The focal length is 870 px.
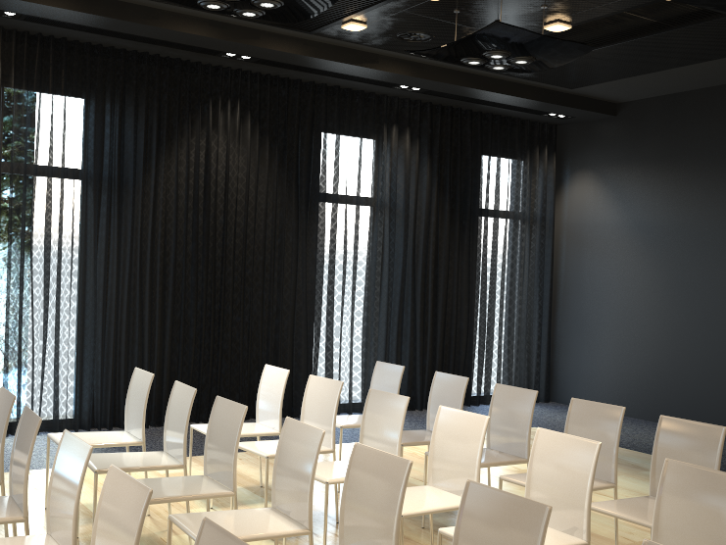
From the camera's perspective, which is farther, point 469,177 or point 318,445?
point 469,177

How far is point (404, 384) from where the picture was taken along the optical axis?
9.69m

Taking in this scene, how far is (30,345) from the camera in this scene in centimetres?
737

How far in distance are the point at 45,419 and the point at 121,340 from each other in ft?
3.10

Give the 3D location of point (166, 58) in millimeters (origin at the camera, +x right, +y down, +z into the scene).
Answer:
(-1832, -1990, 8082)

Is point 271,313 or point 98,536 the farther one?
point 271,313

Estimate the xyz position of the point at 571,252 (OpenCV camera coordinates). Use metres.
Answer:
(2.60, -0.25, 10.91)

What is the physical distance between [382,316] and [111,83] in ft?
12.3

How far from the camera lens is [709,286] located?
30.5ft

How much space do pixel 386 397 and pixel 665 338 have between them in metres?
5.81

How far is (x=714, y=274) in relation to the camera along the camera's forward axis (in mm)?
9246

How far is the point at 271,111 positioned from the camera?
8.74 metres

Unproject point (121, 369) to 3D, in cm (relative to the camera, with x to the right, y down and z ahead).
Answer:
(-220, 88, 786)

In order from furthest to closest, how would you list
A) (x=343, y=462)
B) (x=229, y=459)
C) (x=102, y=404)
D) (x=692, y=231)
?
(x=692, y=231) > (x=102, y=404) > (x=343, y=462) > (x=229, y=459)

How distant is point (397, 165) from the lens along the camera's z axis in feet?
31.3

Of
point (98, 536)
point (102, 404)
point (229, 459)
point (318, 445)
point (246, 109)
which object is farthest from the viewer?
point (246, 109)

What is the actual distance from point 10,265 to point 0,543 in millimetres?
4502

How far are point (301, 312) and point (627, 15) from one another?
413cm

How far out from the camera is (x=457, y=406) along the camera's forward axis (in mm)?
5812

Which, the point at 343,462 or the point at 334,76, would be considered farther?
the point at 334,76

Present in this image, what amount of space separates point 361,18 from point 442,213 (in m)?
3.16

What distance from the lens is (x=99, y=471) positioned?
4426 millimetres

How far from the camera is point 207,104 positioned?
27.3ft
